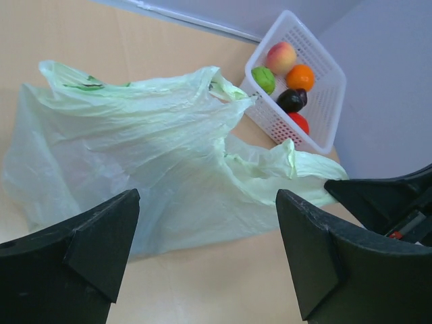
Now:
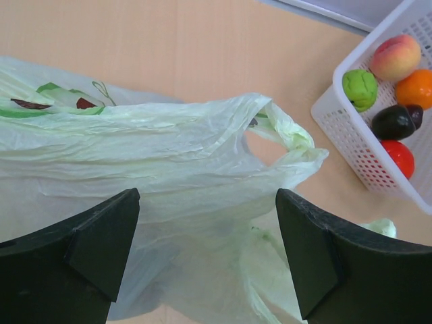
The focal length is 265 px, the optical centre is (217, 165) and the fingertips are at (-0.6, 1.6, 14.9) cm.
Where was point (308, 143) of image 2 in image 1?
[244, 96]
